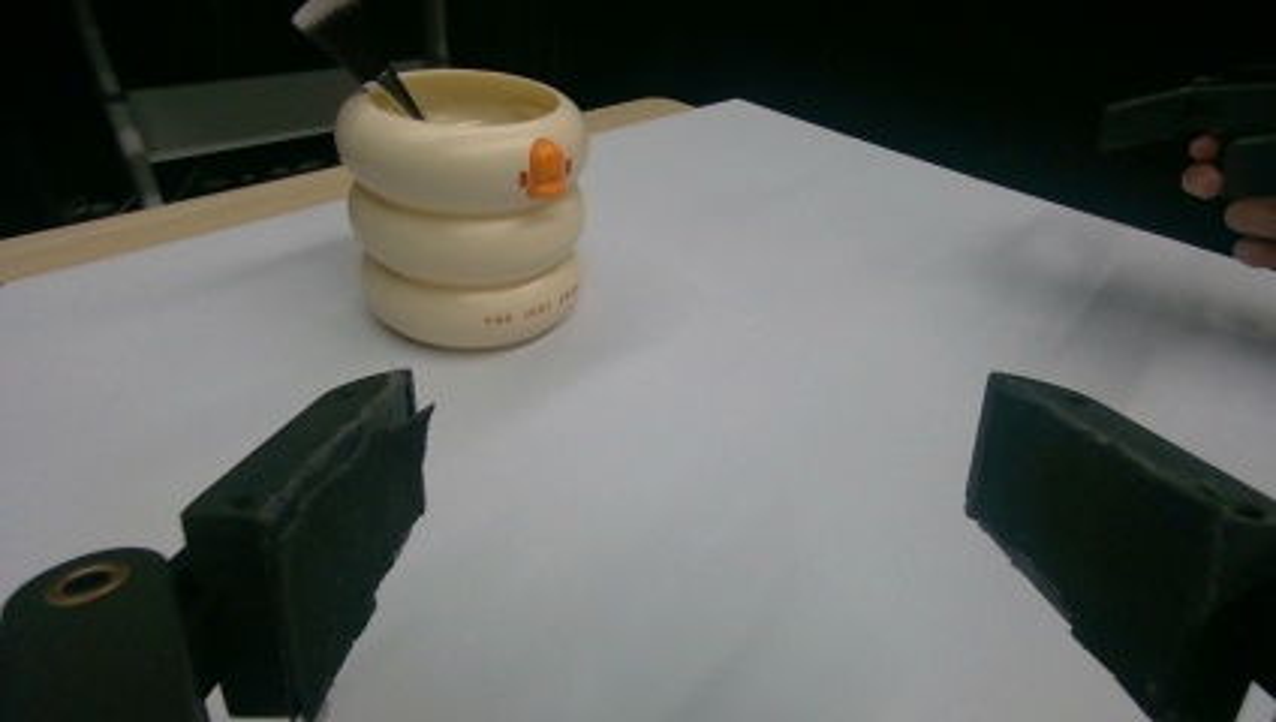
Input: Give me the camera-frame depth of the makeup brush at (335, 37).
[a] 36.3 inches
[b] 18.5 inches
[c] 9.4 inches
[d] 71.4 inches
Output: c
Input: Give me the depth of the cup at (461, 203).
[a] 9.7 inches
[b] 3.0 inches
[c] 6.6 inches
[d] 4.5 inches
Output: a
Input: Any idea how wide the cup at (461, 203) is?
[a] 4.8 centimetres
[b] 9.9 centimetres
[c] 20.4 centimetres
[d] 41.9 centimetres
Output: b
